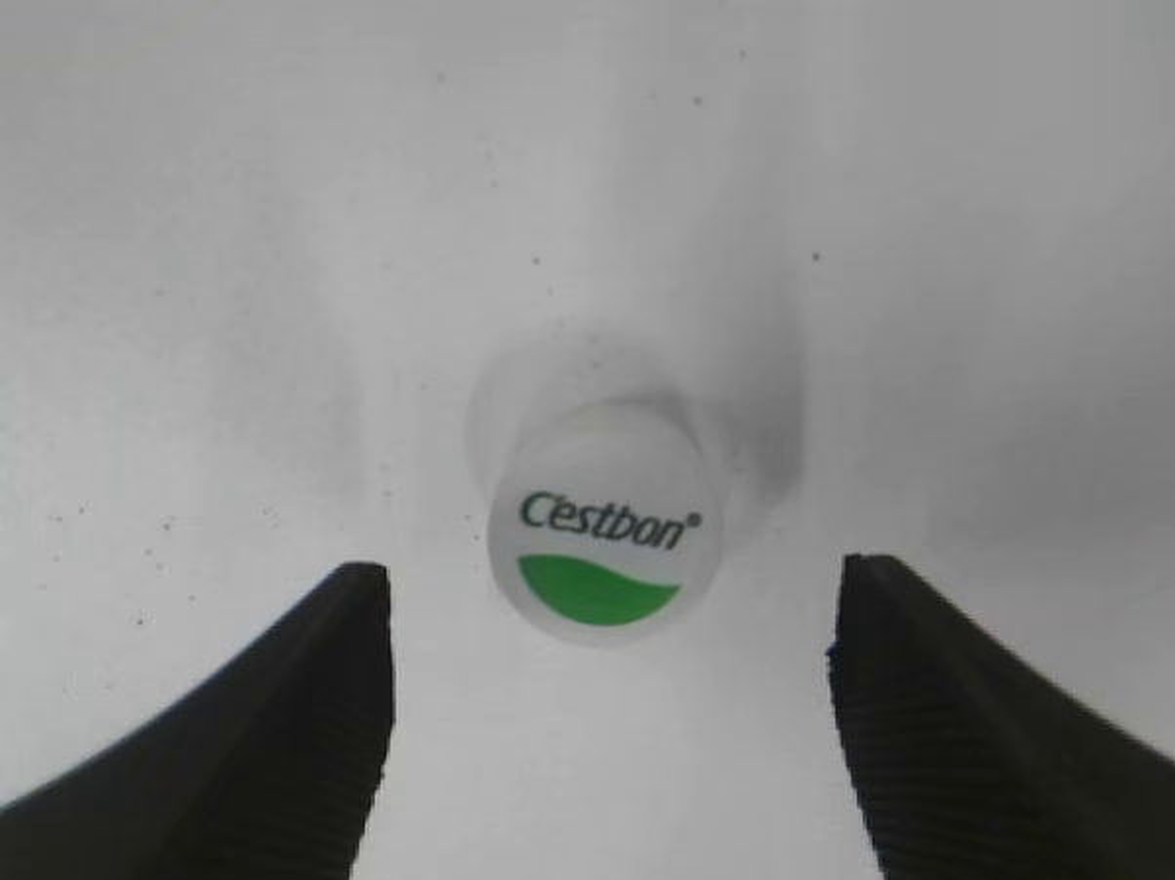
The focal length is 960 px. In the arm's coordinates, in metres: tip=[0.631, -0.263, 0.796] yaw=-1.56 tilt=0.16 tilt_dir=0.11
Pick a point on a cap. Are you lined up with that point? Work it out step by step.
Cap: pixel (600, 525)
Where the gripper would land: (620, 633)
Offset right in the picture: about -0.003 m
Offset up in the picture: about 0.015 m
Picture right, in the arm's axes = (cos(yaw), sin(yaw)) = (cos(-1.56), sin(-1.56)) = (0.011, -1.000)
Picture up, in the arm's axes = (-sin(yaw), cos(yaw)) = (1.000, 0.011)
Move = offset right * picture right + offset up * picture up = -0.003 * (0.011, -1.000) + 0.015 * (1.000, 0.011) = (0.015, 0.003) m
Goal = tip + move = (0.631, -0.263) + (0.015, 0.003) = (0.646, -0.260) m
Distance to move = sqrt(0.015^2 + 0.003^2) = 0.015 m
Lined up (within 0.02 m)? 0.015 < 0.02, so yes
